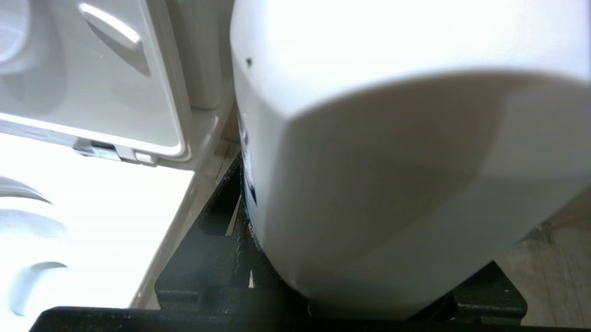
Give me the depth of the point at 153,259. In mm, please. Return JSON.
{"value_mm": 323}
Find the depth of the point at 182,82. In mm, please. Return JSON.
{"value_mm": 286}
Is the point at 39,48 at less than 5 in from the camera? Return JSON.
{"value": false}
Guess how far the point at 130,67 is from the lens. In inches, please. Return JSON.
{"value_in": 10}
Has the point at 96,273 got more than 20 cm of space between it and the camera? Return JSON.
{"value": true}
